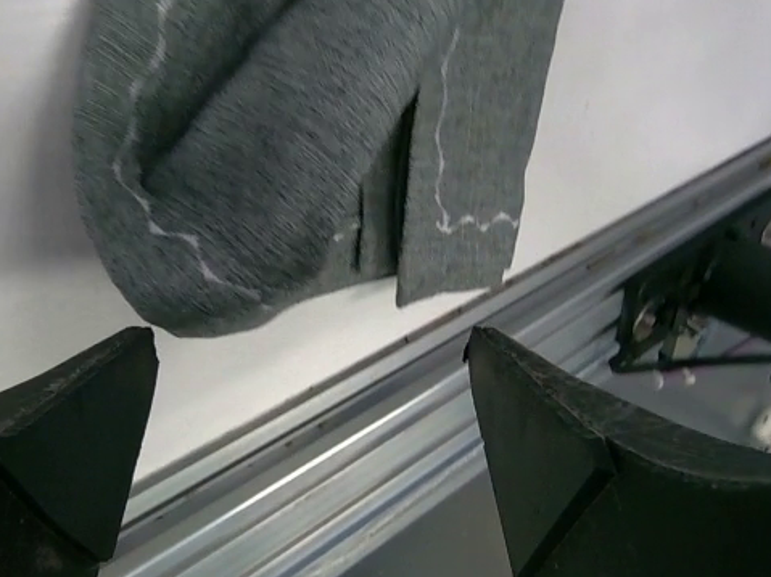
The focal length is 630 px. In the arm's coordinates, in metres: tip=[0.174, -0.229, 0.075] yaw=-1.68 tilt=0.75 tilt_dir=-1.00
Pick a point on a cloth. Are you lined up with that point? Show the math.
Cloth: pixel (319, 50)
Where the gripper would land if it went straight down: (262, 300)
Error right in the image ~ 0.028 m
Error up in the image ~ 0.060 m
Image right, in the arm's axes = (cos(yaw), sin(yaw)) = (cos(-1.68), sin(-1.68)) = (-0.109, -0.994)
Image up, in the arm's axes = (-sin(yaw), cos(yaw)) = (0.994, -0.109)
Move = error right * image right + error up * image up = 0.028 * (-0.109, -0.994) + 0.060 * (0.994, -0.109) = (0.057, -0.034) m
Goal = tip + move = (0.174, -0.229) + (0.057, -0.034) = (0.231, -0.263) m
Distance to move = sqrt(0.057**2 + (-0.034)**2) = 0.066 m
Lined up (within 0.02 m)? 0.066 >= 0.02, so no
